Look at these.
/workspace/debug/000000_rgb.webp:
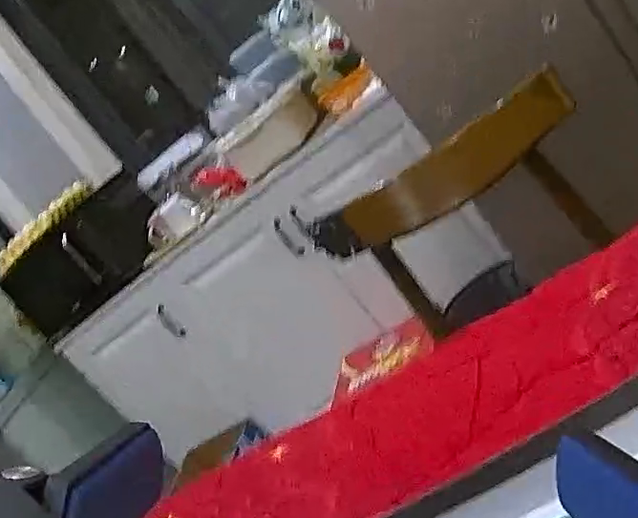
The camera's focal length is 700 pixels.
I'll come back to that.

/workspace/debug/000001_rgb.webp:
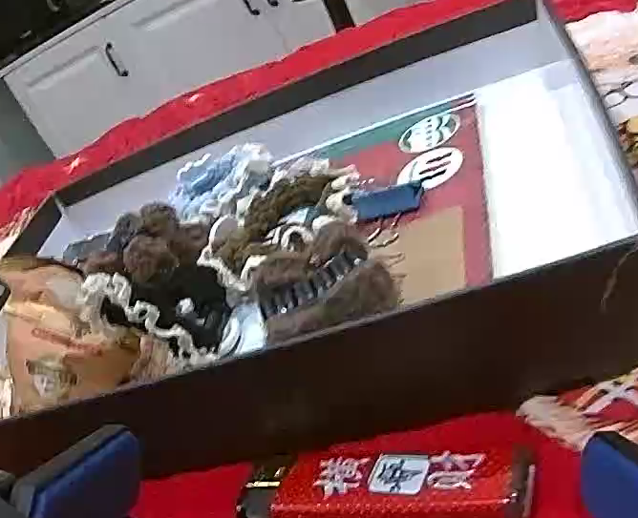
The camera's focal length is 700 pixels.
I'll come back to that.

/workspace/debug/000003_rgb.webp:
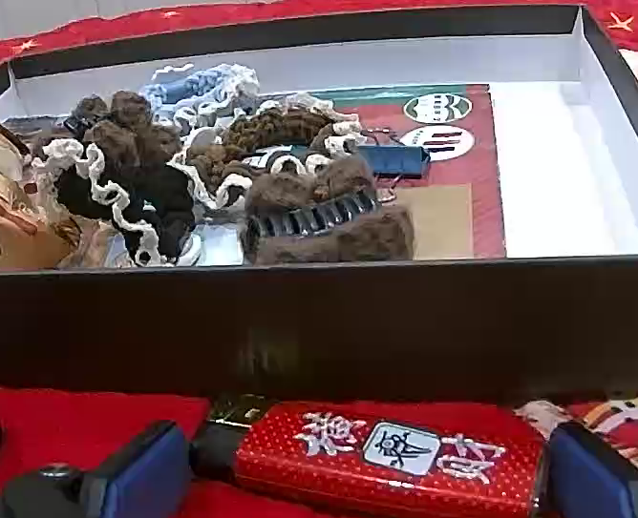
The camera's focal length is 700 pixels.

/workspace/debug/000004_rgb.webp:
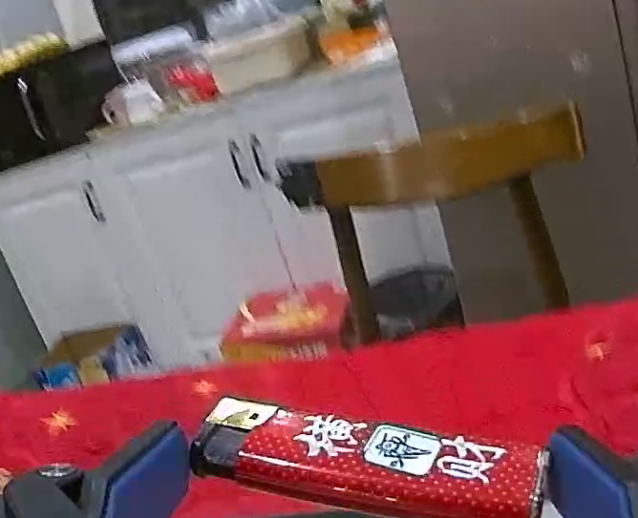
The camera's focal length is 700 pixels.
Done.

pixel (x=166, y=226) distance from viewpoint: 1.86 m
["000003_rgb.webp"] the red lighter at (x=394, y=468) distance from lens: 0.15 m
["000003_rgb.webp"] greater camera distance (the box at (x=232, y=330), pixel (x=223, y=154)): pixel (x=223, y=154)
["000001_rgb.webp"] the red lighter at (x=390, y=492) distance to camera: 0.17 m
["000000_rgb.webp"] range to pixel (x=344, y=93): 1.77 m
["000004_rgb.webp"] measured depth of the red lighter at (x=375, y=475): 0.13 m
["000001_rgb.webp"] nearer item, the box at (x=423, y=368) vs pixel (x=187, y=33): the box at (x=423, y=368)
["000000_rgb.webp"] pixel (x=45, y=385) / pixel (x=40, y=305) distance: 0.33 m
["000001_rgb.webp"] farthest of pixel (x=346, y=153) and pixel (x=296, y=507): pixel (x=346, y=153)
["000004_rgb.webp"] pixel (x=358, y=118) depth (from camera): 1.64 m
